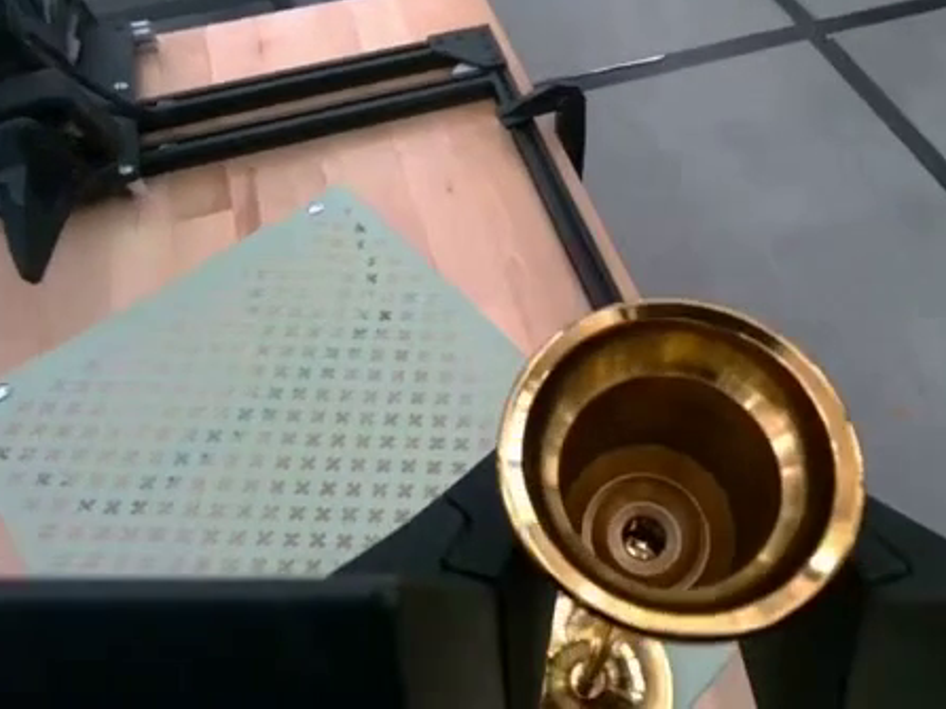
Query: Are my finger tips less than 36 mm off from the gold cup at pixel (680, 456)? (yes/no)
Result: Yes
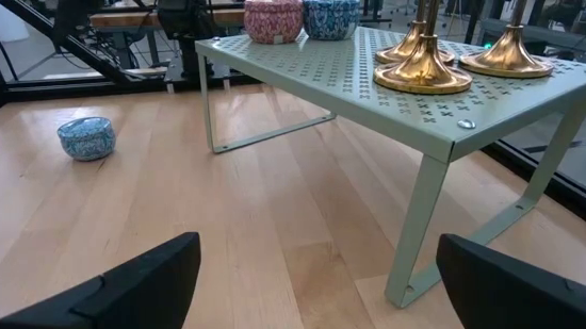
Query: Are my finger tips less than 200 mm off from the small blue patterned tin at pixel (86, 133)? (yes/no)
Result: No
